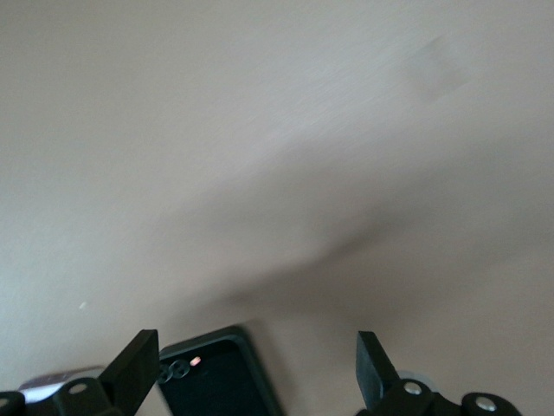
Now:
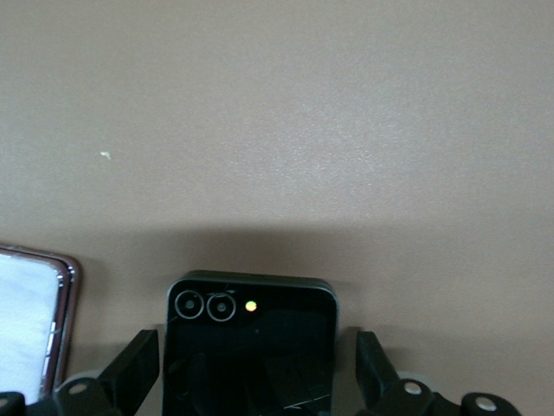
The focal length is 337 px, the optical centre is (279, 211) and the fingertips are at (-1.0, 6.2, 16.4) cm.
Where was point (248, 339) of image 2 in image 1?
[202, 380]
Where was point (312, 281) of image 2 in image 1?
[225, 331]
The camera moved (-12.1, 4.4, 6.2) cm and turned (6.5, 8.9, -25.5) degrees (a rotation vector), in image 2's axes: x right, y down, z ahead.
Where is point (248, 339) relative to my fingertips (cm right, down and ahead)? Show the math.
Same point in image 1: (202, 380)
Lens distortion: small
With the camera's turn undone = (202, 380) rotated by (-6.5, -8.9, 25.5) degrees = (54, 373)
Disparity in x = 54 - 248 = -194 px
Pixels from centre = 54 - 279 = -225 px
Depth = (focal length × move right - pixels from centre × move ahead) / disparity = (337 × (-12.1) - (-225) × 6.2) / (-194) = (-4077.7 - (-1395)) / (-194) = -2682.7 / (-194) = 13.8 cm
Right of the camera = (x - centre x) × depth / focal length = (248 - 279) × 13.8 / 337 = -1.3 cm
Down from the camera = (y - centre y) × depth / focal length = (339 - 211) × 13.8 / 337 = 5.2 cm
From the fingertips = (right, down, depth) - fingertips = (-1.3, 5.2, 13.8) - (-1.0, 6.2, 16.4) = (-0.3, -1.0, -2.6) cm
Would the fingertips close on that exact spot? maybe
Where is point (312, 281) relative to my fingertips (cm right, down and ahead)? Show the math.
Same point in image 1: (225, 331)
Lens distortion: small
With the camera's turn undone = (225, 331) rotated by (-6.5, -8.9, 25.5) degrees = (107, 331)
Disparity in x = 107 - 312 = -205 px
Pixels from centre = 107 - 279 = -172 px
Depth = (focal length × move right - pixels from centre × move ahead) / disparity = (337 × (-12.1) - (-172) × 6.2) / (-205) = (-4077.7 - (-1066.4)) / (-205) = -3011.3 / (-205) = 14.7 cm
Right of the camera = (x - centre x) × depth / focal length = (312 - 279) × 14.7 / 337 = 1.4 cm
Down from the camera = (y - centre y) × depth / focal length = (281 - 211) × 14.7 / 337 = 3.1 cm
From the fingertips = (right, down, depth) - fingertips = (1.4, 3.1, 14.7) - (-1.0, 6.2, 16.4) = (2.4, -3.1, -1.7) cm
Would the fingertips close on that exact spot? no
